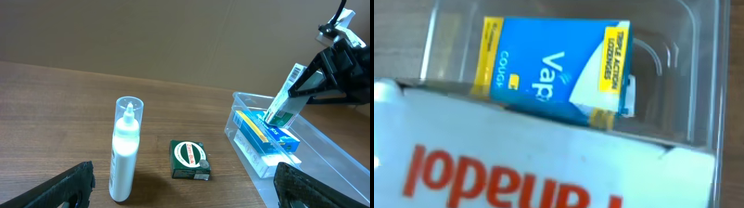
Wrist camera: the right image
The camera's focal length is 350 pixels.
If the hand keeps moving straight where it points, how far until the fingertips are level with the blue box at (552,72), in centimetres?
8.7 centimetres
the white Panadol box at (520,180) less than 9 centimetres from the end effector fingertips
yes
